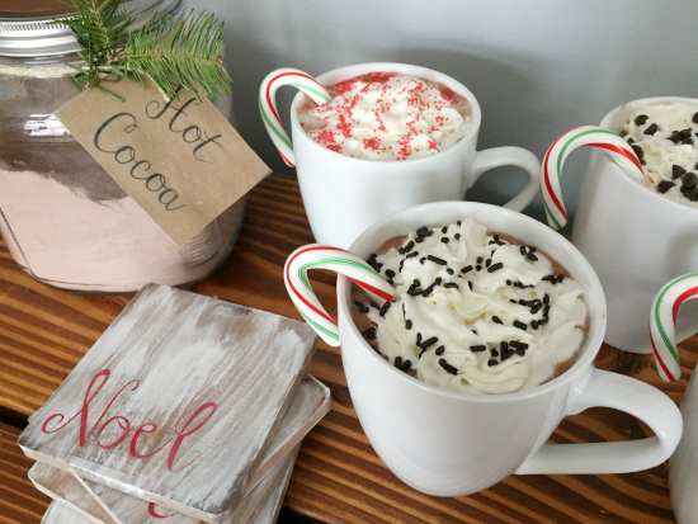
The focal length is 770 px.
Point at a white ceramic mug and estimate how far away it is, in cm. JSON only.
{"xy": [495, 423], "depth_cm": 25.2}
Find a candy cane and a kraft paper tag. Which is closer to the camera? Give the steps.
Candy cane: at (336, 265), depth ≈ 27.5 cm
Kraft paper tag: at (165, 154), depth ≈ 31.1 cm
Depths: 27.5 < 31.1
Closer to the camera: candy cane
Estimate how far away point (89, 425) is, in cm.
29.4
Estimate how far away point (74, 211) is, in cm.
32.9
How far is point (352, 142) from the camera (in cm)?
34.1
